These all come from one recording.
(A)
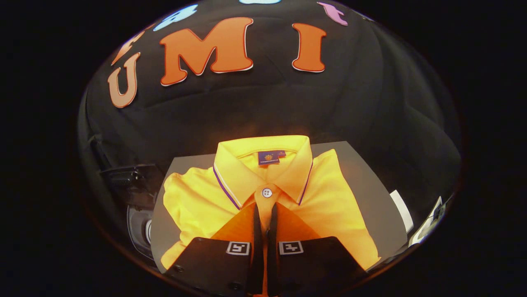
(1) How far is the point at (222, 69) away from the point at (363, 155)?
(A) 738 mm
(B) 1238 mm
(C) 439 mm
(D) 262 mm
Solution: B
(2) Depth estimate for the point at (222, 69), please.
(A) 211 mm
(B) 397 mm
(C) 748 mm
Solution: B
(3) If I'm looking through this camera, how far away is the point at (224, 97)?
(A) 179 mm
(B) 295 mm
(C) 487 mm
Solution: C
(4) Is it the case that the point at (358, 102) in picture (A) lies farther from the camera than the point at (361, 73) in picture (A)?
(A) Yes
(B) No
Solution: A
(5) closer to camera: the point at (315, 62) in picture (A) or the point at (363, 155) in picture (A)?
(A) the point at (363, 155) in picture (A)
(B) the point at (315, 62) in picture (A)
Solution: B
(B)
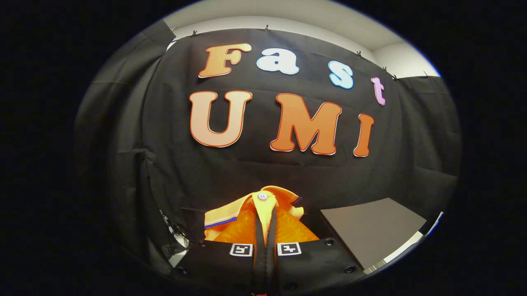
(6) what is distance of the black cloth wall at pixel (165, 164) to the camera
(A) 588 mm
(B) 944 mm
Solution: A
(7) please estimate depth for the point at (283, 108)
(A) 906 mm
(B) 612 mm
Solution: B
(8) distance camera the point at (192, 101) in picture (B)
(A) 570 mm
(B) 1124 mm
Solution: A
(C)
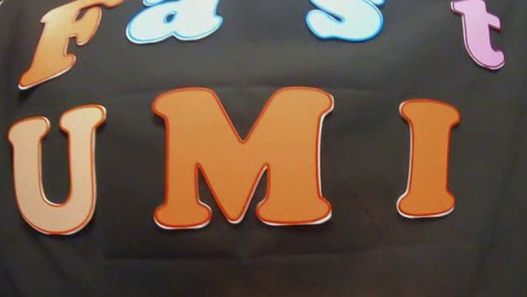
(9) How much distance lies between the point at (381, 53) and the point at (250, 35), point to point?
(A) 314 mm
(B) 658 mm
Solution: A
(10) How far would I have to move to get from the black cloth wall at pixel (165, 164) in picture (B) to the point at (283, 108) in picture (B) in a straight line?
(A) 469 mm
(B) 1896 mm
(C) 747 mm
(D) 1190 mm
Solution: C
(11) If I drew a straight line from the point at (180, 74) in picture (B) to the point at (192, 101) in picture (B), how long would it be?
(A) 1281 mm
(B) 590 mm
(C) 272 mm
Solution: C
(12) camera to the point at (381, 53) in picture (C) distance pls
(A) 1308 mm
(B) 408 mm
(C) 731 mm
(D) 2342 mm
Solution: C
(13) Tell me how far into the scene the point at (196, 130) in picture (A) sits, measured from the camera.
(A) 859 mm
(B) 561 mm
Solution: B
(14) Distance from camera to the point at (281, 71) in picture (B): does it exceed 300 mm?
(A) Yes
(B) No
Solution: A
